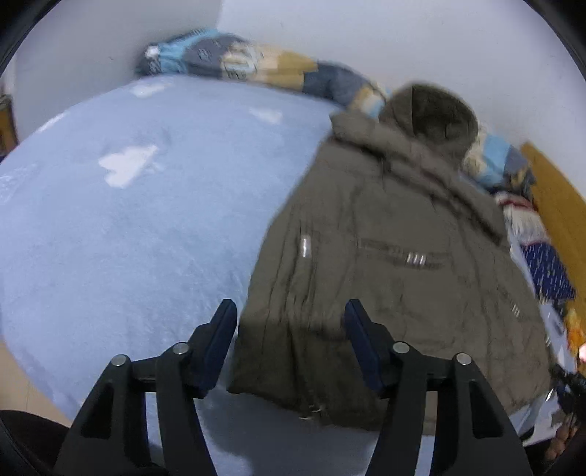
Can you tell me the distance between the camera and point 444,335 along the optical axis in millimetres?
165

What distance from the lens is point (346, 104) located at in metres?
0.627

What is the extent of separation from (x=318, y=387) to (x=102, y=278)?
0.607 feet

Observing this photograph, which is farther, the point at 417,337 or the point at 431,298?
the point at 431,298

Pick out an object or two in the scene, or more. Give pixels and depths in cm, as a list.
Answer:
- pale blue bed cover (128, 219): 18.0 cm

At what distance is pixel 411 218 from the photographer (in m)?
0.250

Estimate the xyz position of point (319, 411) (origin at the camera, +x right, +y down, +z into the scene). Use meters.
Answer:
(0.018, 0.106, 0.114)

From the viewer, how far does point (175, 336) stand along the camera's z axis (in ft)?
0.430

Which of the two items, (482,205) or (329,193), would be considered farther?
(482,205)

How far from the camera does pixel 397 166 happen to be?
296 mm

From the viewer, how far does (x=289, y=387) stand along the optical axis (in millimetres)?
117

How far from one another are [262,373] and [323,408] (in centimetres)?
4.6

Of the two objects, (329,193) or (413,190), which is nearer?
(329,193)

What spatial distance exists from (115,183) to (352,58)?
116.3cm

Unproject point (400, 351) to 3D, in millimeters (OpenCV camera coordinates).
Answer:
(40, 39, 69)

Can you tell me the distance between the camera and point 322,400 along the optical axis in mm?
116

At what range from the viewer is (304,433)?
0.115 m

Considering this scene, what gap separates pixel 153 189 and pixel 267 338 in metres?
0.201
